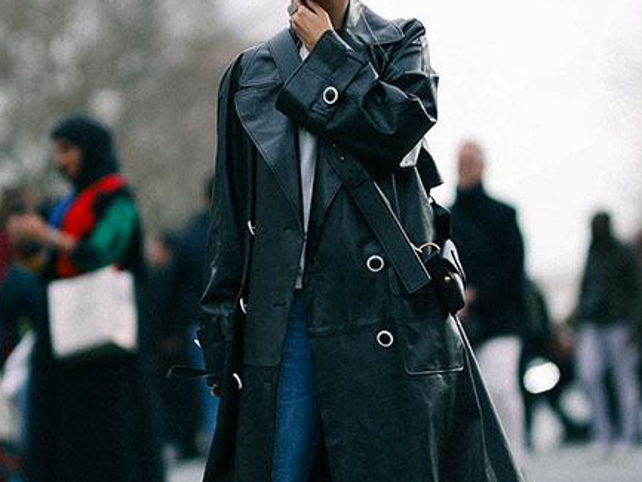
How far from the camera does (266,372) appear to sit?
479 cm

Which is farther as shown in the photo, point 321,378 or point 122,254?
point 122,254

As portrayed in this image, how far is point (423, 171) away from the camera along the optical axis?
5042mm

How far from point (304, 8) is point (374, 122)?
347 mm

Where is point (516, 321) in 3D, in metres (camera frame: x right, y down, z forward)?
(1.10, 0.45, 12.56)

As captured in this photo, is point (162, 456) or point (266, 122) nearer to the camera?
point (266, 122)

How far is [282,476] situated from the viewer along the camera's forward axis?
15.7ft

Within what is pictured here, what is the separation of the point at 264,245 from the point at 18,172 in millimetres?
54283

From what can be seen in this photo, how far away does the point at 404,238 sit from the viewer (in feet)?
15.8

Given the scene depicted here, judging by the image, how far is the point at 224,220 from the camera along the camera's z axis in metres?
4.93

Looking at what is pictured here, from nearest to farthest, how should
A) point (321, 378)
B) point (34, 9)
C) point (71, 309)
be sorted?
point (321, 378), point (71, 309), point (34, 9)

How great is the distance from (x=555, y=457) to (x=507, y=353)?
253 inches

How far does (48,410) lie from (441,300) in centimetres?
556

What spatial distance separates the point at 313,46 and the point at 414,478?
0.97 meters

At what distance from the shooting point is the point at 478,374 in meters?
4.96

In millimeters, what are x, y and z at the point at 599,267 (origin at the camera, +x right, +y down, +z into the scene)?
(2270, 221, 18256)

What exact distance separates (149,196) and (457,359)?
6146 centimetres

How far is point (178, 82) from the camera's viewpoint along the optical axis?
2418 inches

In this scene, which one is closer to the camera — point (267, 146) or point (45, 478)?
point (267, 146)

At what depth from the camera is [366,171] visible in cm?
486

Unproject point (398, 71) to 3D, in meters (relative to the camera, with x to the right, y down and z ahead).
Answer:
(0.17, -0.37, 4.92)

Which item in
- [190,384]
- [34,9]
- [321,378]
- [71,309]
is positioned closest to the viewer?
[321,378]

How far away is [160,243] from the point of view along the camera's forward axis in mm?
19779
